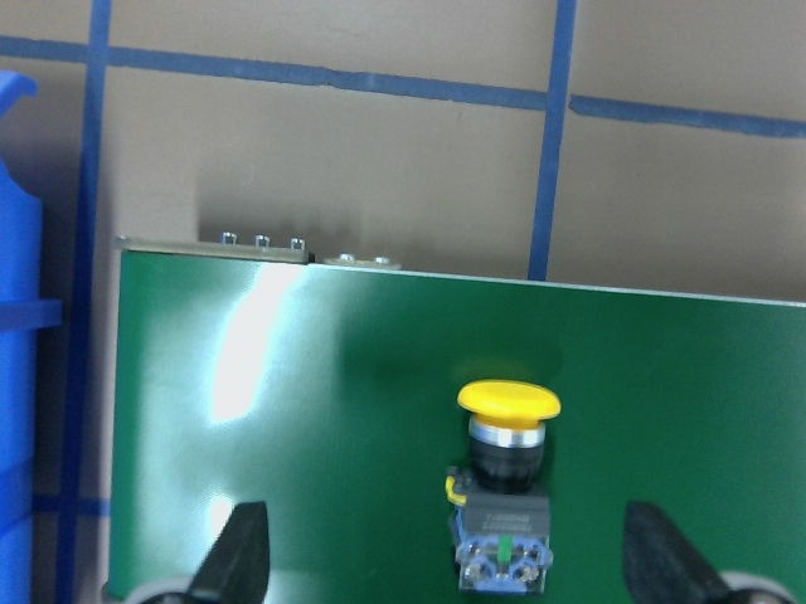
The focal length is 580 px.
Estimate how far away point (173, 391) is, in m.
0.24
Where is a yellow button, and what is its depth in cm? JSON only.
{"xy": [501, 403], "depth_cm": 23.8}
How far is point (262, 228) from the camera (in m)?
0.31
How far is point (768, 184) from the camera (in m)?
0.31
